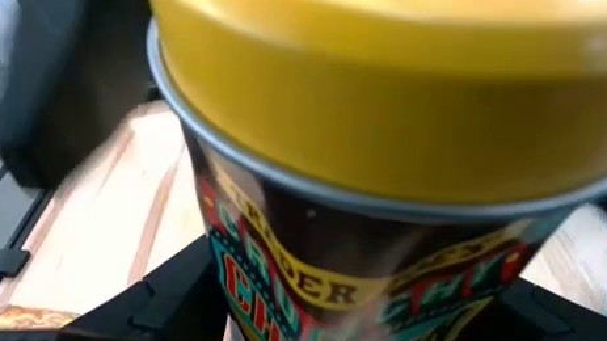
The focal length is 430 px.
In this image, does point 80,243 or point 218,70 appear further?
point 80,243

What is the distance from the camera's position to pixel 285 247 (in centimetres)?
5.4

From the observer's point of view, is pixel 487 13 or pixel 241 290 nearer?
pixel 487 13

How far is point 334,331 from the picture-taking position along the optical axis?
0.208ft

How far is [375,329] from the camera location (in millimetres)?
63

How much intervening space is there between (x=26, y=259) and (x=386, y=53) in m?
0.430

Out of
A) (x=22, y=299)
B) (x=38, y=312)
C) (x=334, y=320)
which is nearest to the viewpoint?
(x=334, y=320)

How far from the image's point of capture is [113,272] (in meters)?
0.340

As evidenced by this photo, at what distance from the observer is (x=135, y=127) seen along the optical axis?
1.663 ft

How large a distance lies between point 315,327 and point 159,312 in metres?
0.024

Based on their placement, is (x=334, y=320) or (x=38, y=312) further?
(x=38, y=312)

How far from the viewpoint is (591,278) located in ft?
0.849

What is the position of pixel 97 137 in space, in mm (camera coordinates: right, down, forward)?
(-29, -5, 59)

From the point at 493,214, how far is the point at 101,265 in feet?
1.199

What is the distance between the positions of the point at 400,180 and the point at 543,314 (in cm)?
4.1

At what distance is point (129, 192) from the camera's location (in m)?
0.416

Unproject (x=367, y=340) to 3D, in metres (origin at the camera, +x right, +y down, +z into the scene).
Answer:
(0.010, 0.026, 0.065)

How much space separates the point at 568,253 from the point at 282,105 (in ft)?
0.965

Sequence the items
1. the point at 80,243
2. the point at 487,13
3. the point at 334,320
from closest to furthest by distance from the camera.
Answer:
1. the point at 487,13
2. the point at 334,320
3. the point at 80,243

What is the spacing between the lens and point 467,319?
0.219ft

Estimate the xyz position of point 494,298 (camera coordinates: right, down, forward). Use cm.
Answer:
(2.9, 1.9, 6.5)

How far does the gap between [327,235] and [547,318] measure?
0.040 meters

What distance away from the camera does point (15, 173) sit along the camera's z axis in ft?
0.152
